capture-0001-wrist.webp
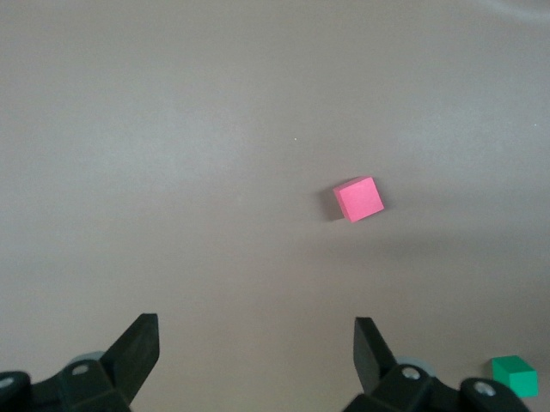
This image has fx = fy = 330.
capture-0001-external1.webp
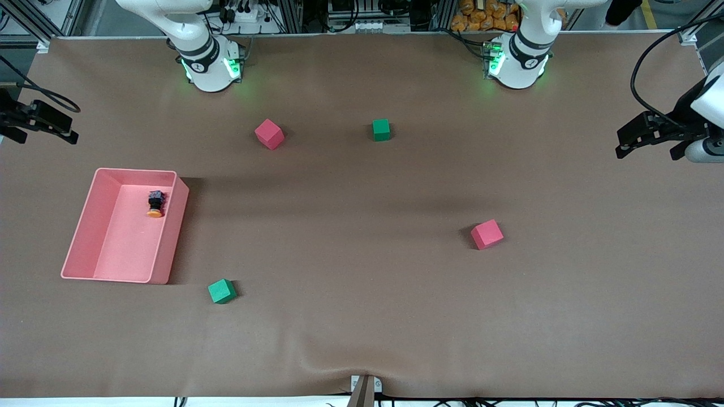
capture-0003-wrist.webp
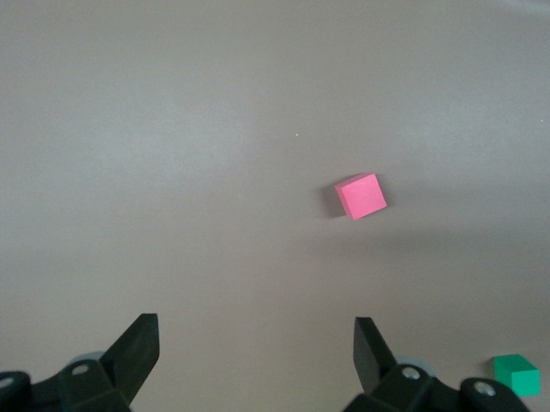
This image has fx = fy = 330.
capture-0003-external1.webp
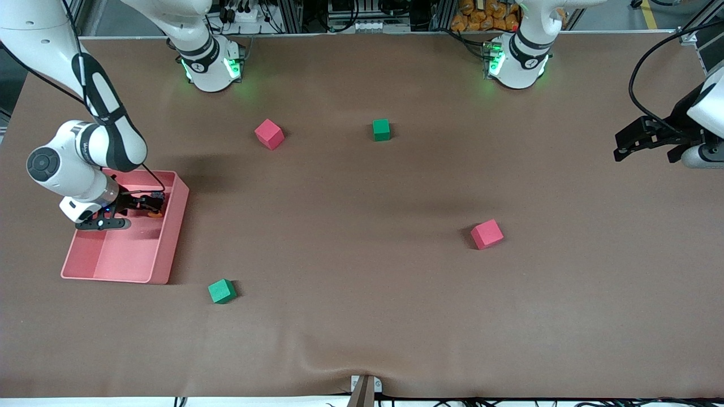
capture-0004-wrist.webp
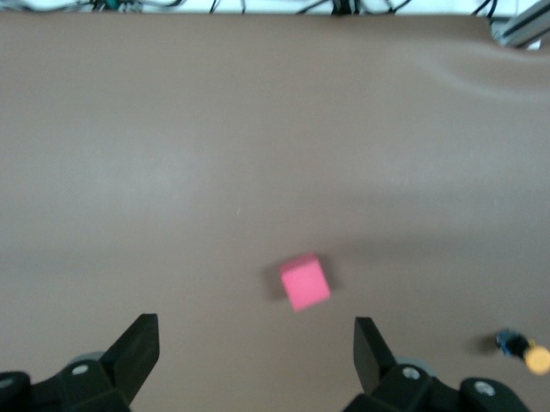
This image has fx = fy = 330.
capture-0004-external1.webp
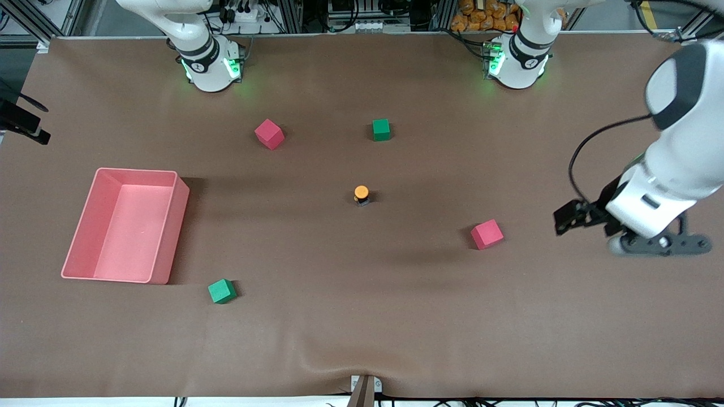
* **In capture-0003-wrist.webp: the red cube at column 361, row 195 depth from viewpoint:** 54.6 cm.
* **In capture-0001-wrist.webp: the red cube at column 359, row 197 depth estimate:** 55.5 cm.
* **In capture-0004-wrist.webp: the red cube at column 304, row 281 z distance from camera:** 50.0 cm.
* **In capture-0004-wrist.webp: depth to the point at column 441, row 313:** 57.1 cm.
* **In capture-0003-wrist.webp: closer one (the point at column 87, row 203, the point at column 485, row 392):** The point at column 485, row 392.
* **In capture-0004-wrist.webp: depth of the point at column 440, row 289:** 56.8 cm.
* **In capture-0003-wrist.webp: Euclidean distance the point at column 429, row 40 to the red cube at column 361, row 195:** 29.6 cm.
